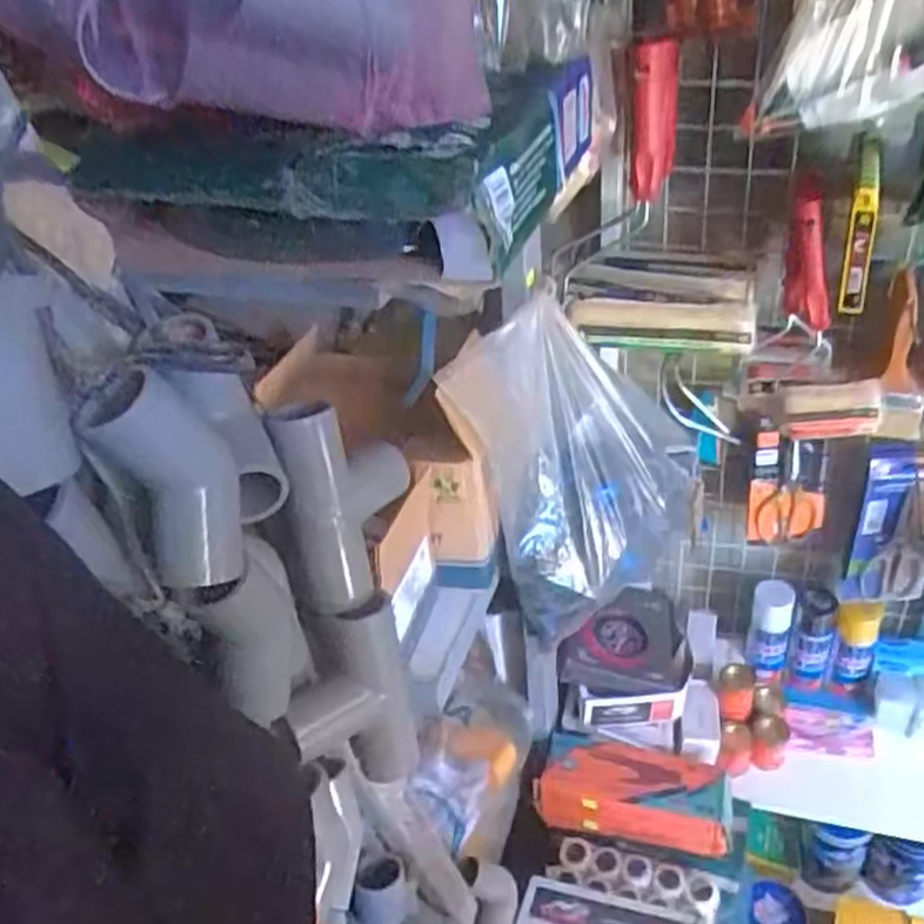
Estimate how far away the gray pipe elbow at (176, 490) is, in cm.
32.5
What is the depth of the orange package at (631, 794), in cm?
122.2
